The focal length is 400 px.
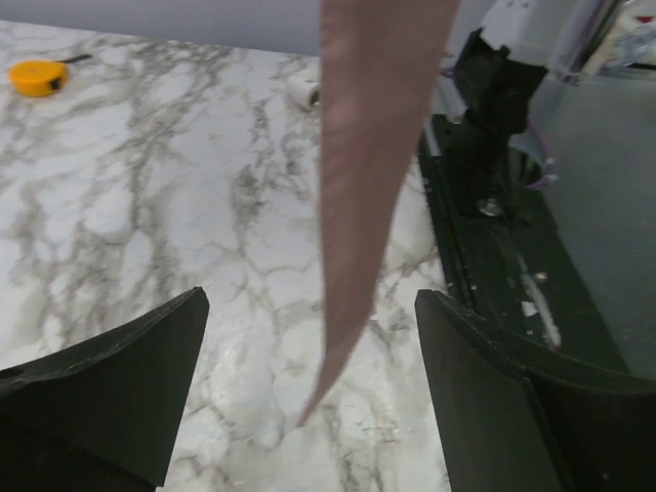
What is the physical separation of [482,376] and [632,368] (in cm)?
35.4

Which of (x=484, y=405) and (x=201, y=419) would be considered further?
(x=201, y=419)

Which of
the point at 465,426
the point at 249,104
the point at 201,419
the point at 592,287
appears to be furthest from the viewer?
the point at 249,104

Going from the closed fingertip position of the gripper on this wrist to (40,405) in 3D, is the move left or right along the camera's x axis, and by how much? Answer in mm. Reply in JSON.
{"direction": "left", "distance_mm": 40}

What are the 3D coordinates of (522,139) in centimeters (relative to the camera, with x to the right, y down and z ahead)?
(27.3, -15.8, 56.9)

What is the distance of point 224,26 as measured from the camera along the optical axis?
2.144 feet

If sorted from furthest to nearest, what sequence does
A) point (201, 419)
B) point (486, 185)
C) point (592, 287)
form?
1. point (486, 185)
2. point (592, 287)
3. point (201, 419)

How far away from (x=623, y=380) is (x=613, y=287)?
0.41 metres

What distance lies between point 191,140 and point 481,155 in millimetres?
348

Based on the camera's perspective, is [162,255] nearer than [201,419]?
No

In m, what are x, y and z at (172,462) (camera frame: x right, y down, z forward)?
(-0.105, 0.141, 0.265)

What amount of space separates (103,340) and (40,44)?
69.6 centimetres

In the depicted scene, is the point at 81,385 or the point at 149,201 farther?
the point at 149,201

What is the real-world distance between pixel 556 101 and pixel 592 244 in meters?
0.32

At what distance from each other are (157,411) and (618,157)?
67.2 cm

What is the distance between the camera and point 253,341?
1.073 ft

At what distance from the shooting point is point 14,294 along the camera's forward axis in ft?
1.07

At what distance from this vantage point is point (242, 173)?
1.494 feet

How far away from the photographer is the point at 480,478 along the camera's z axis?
93 mm

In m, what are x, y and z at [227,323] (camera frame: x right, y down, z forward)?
(-0.087, 0.061, 0.335)

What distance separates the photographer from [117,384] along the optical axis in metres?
0.09

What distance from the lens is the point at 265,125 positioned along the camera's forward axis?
1.709ft

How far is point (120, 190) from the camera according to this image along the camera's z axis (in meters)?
0.42

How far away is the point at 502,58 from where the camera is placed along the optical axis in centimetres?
38.0

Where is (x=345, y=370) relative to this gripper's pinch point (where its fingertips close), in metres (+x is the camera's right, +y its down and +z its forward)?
(0.019, 0.077, 0.173)

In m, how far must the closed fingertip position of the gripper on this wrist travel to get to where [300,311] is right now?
0.20

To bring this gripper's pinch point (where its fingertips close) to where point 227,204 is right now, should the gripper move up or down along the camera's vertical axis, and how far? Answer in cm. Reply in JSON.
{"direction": "up", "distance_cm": 6.7}
